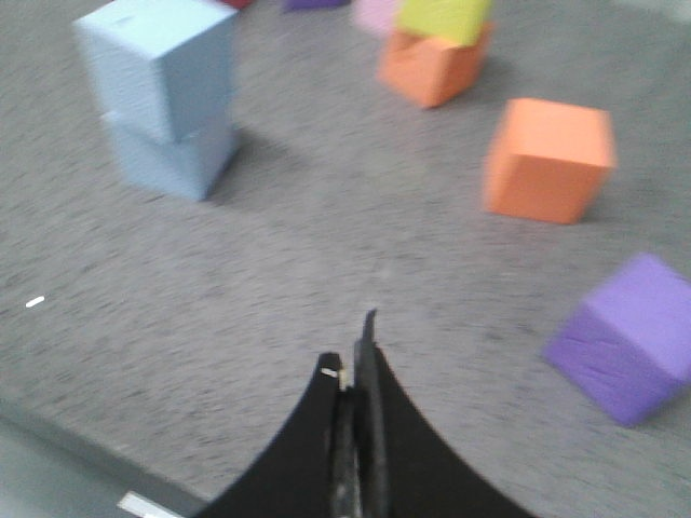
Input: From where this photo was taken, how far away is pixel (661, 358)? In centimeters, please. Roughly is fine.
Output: The depth is 26 centimeters.
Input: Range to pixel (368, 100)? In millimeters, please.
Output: Approximately 469 millimeters.
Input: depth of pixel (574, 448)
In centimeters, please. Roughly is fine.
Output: Close to 29 centimeters.
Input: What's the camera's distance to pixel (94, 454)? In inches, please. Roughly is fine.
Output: The depth is 11 inches.
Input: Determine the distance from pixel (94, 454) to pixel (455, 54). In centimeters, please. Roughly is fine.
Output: Just about 38 centimeters.
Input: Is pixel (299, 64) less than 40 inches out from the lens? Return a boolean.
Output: True
